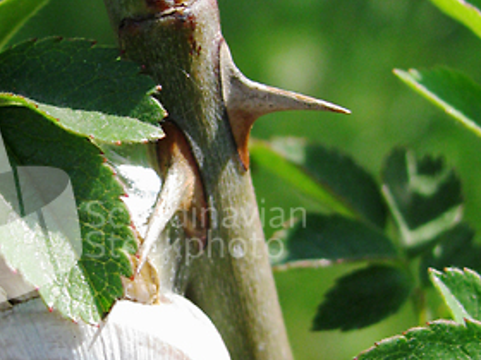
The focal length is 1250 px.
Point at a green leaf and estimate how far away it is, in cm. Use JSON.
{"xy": [91, 213], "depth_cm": 8.3}
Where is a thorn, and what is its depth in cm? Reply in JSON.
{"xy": [258, 103], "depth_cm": 8.5}
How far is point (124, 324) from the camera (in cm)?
9.0
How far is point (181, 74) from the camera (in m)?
0.084
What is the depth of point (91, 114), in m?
0.083
